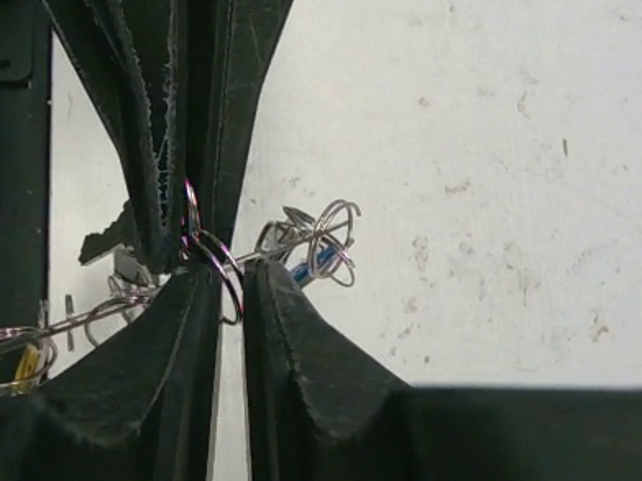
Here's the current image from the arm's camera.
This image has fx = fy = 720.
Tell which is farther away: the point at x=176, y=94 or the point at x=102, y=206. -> I think the point at x=102, y=206.
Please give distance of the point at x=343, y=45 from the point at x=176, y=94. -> About 359 mm apart.
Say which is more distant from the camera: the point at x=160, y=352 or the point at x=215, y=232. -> That would be the point at x=215, y=232.
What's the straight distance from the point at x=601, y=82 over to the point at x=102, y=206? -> Best guess: 367 mm.
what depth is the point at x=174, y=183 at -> Looks like 133 mm.
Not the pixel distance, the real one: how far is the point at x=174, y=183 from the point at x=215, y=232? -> The distance is about 14 mm.
